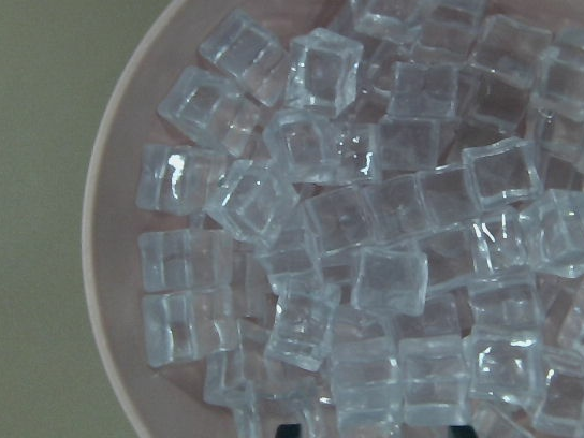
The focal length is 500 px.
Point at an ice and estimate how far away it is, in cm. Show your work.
Location: (323, 57)
Edge pixels: (316, 111), (329, 30)
Size in the image = √((329 − 316)² + (111 − 30)²) = 82 px
Physical size ≈ 2.9 cm
Distance from the camera = focal length × physical size ÷ size in the image = 500 × 2.9 ÷ 82 = 17.7 cm
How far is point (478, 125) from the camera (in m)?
0.195
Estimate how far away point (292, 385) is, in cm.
17.7
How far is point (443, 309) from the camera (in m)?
0.189
